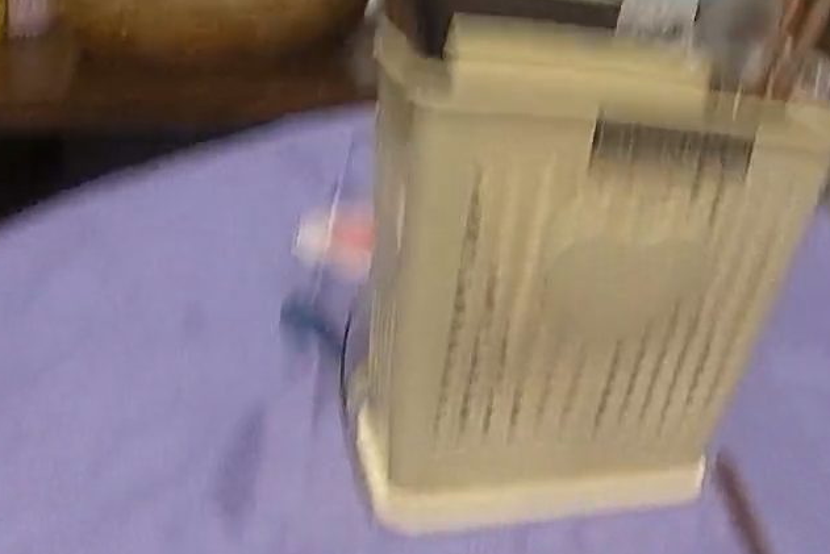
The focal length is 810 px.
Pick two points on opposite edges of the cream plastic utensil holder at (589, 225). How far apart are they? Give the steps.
Actual span ≈ 17.2 cm
Opposite edges: (582, 512), (617, 41)
Span in pixels = √((617 - 582)² + (512 - 41)²) = 472 px
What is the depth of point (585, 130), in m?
0.20
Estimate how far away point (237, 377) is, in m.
0.33
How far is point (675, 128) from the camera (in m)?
0.21
